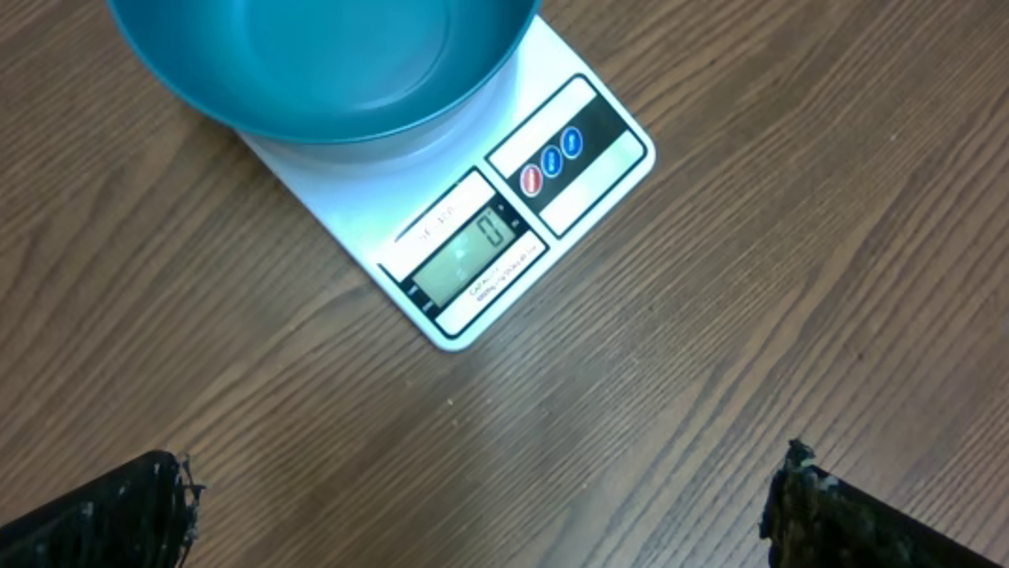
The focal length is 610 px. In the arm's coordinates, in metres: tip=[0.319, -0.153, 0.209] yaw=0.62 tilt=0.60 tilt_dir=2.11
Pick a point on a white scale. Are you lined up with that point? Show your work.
White scale: at (459, 202)
Where the gripper would land if lowered vertically: (457, 397)
Offset right in the picture ≈ -0.002 m
Offset up in the picture ≈ 0.096 m
Picture right, in the arm's axes = (cos(yaw), sin(yaw)) = (cos(0.62), sin(0.62)) = (0.814, 0.581)
Picture up, in the arm's axes = (-sin(yaw), cos(yaw)) = (-0.581, 0.814)
Move = offset right · picture right + offset up · picture up = -0.002 · (0.814, 0.581) + 0.096 · (-0.581, 0.814) = (-0.057, 0.077) m
Goal = tip + move = (0.319, -0.153) + (-0.057, 0.077) = (0.262, -0.076) m
Length of the move = √((-0.057)² + 0.077²) = 0.096 m
Lined up (within 0.02 m)? 0.096 ≥ 0.02, so no
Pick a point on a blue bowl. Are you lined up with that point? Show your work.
Blue bowl: at (325, 36)
Where the gripper would land if lowered vertically: (457, 397)
Offset right in the picture ≈ -0.065 m
Offset up in the picture ≈ 0.168 m
Picture right, in the arm's axes = (cos(yaw), sin(yaw)) = (cos(0.62), sin(0.62)) = (0.814, 0.581)
Picture up, in the arm's axes = (-sin(yaw), cos(yaw)) = (-0.581, 0.814)
Move = offset right · picture right + offset up · picture up = -0.065 · (0.814, 0.581) + 0.168 · (-0.581, 0.814) = (-0.151, 0.099) m
Goal = tip + move = (0.319, -0.153) + (-0.151, 0.099) = (0.168, -0.054) m
Length of the move = √((-0.151)² + 0.099²) = 0.181 m
Lined up (within 0.02 m)? 0.181 ≥ 0.02, so no
